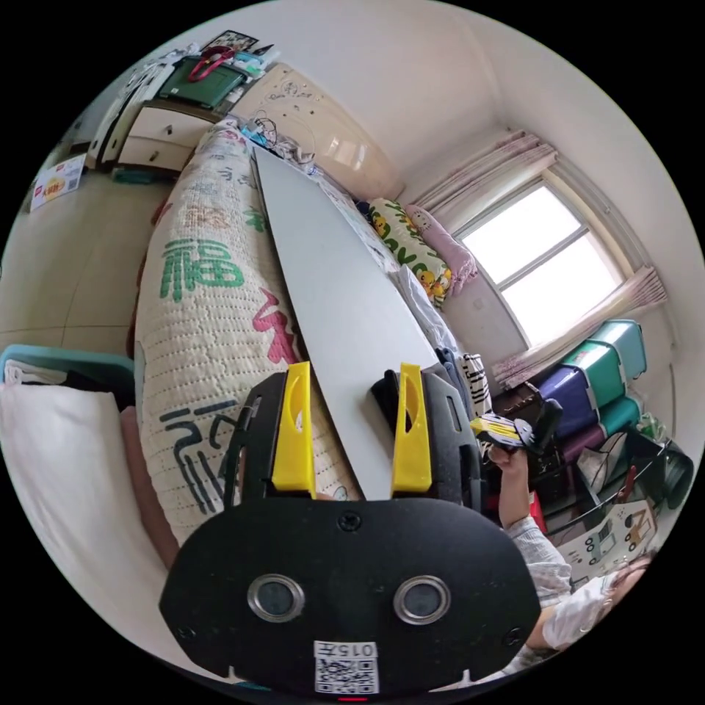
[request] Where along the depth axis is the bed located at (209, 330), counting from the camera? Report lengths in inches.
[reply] 6.3 inches
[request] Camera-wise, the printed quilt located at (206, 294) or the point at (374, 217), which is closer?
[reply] the printed quilt located at (206, 294)
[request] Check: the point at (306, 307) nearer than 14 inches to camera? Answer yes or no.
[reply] yes
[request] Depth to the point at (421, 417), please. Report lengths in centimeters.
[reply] 8.2 centimeters
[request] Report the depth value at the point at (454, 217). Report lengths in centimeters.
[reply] 177.5 centimeters
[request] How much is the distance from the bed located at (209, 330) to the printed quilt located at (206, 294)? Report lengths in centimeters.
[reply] 4.9 centimeters
